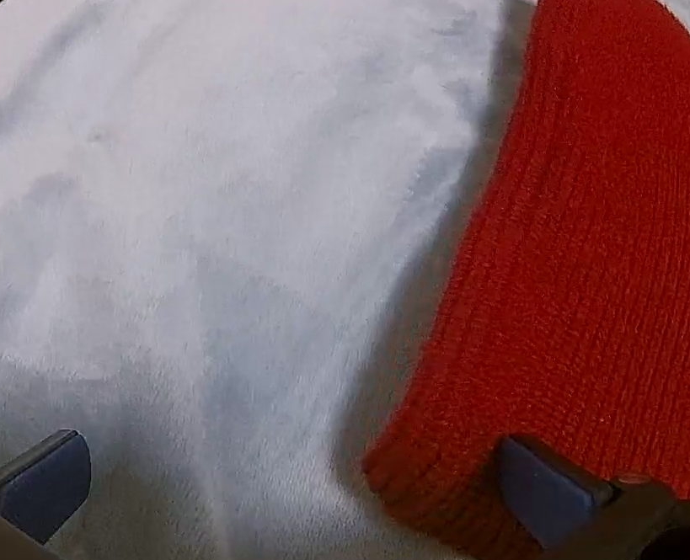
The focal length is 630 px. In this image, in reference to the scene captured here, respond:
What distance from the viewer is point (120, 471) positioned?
154 millimetres

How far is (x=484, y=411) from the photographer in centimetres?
15.8

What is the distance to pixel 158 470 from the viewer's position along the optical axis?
0.158 metres

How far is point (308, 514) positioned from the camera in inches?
6.48

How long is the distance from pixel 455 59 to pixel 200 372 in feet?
0.572

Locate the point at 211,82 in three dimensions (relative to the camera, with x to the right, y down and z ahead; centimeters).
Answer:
(-4.9, -7.4, 22.3)

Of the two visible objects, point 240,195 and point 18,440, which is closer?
point 18,440

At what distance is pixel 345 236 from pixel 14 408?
11.7cm

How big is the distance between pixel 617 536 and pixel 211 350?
127mm

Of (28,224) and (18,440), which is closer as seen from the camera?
(18,440)

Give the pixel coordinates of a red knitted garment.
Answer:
(678, 263)

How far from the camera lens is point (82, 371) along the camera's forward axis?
0.537 ft

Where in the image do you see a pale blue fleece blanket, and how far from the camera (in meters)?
(164, 128), 0.209 meters

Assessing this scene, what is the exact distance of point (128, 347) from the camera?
0.171 metres

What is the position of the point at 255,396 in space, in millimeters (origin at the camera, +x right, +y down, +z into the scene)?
(-25, 33, 176)

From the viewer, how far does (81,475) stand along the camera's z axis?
0.127 meters

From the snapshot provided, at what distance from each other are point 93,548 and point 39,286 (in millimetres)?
79

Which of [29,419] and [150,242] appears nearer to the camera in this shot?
[29,419]

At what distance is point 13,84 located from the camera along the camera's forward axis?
203mm
